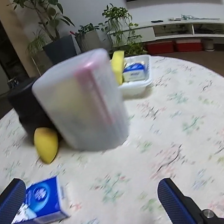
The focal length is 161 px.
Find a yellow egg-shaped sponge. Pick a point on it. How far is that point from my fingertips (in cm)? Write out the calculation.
Where the fingertips would meet: at (92, 178), depth: about 12.9 cm
Yellow egg-shaped sponge: at (45, 145), depth: about 24.3 cm
Ahead = object depth - fingertip depth = 24.3 - 12.9 = 11.4 cm
Right of the fingertips: about -7.1 cm
Down from the fingertips: about -1.9 cm
Distance = sqrt(ahead^2 + right^2 + down^2) = sqrt(11.4^2 + (-7.1)^2 + (-1.9)^2) = 13.6 cm
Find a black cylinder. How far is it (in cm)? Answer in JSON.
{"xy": [28, 107], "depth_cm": 25.3}
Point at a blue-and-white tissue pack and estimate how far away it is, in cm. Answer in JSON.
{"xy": [41, 203], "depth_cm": 16.9}
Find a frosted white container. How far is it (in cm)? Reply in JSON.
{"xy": [83, 104], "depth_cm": 18.9}
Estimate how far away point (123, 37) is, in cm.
154.6
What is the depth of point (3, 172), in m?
0.279
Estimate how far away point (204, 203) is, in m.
0.124
